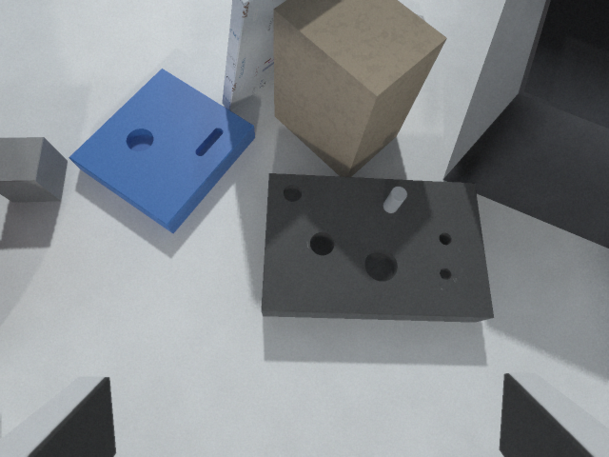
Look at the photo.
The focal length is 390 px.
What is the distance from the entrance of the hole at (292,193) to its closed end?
roughly 4 millimetres
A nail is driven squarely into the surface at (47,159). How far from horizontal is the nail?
roughly 0 deg
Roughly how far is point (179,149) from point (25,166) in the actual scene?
roughly 64 millimetres
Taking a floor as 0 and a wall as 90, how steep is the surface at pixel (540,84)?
roughly 0 deg
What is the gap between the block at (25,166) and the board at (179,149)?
roughly 6 millimetres
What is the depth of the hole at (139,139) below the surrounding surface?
roughly 5 millimetres
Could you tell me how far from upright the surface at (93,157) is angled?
roughly 90 deg
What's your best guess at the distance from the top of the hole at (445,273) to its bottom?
roughly 3 millimetres
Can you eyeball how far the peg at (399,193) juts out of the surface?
roughly 14 millimetres
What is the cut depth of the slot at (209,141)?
roughly 4 millimetres
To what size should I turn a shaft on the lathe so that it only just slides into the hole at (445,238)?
roughly 6 millimetres
